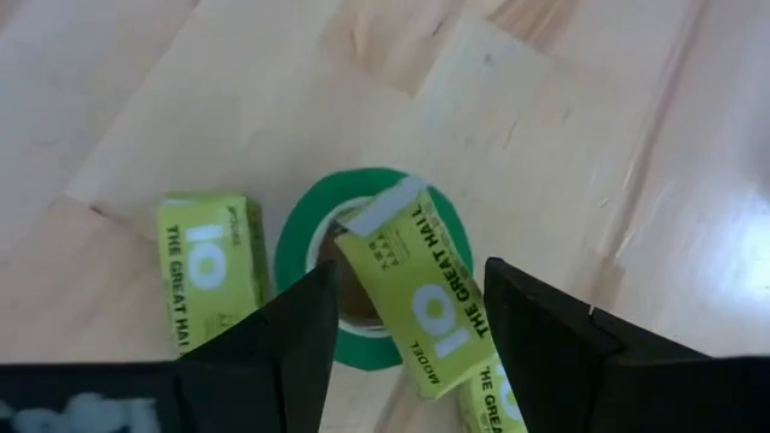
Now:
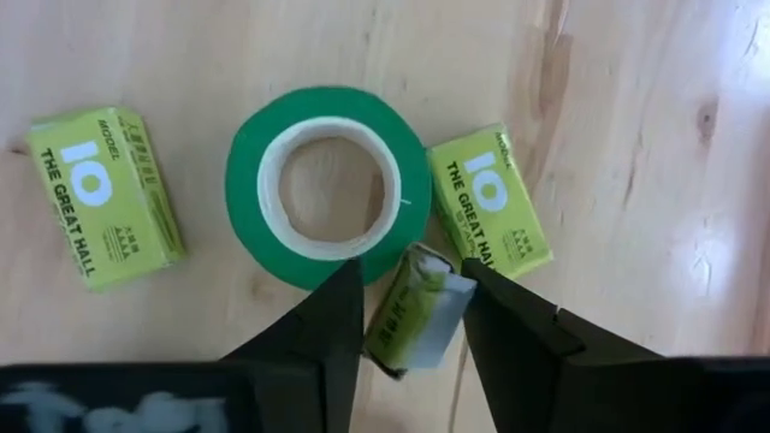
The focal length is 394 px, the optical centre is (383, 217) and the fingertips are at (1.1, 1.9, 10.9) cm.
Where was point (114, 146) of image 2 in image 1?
[238, 233]
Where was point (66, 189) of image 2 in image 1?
[182, 267]
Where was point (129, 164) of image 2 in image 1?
[247, 253]
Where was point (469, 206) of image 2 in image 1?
[494, 409]
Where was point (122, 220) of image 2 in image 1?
[228, 308]
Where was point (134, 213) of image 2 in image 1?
[241, 303]
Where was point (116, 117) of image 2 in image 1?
[244, 205]
